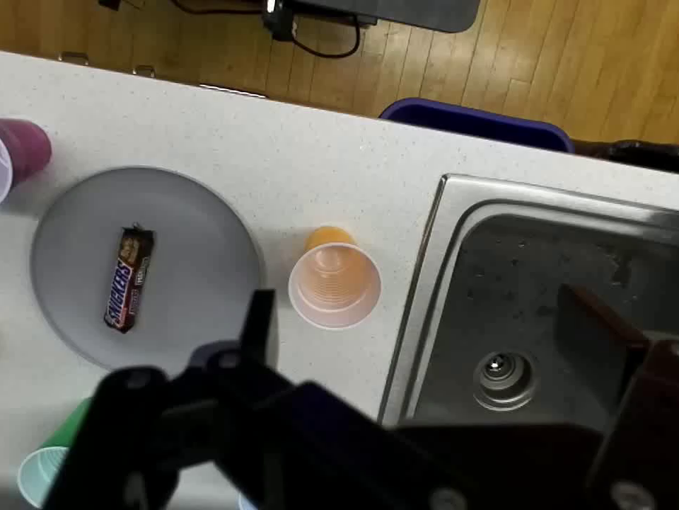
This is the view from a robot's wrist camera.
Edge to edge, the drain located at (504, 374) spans eight centimetres.
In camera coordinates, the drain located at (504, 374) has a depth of sixty-nine centimetres.
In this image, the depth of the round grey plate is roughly sixty-one centimetres.
